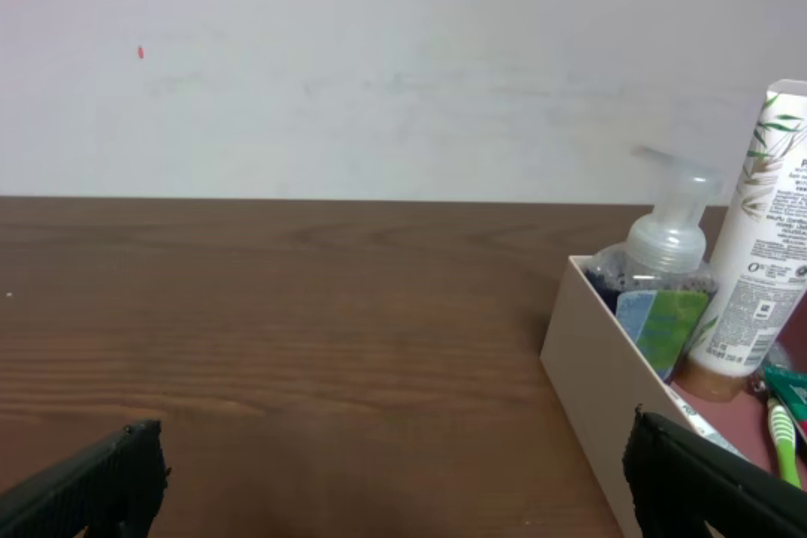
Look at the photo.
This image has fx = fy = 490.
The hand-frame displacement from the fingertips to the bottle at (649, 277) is 6.2 inches to the right, 2.3 inches down and 7.4 inches forward.
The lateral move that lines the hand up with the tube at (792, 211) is 9.2 inches to the right.
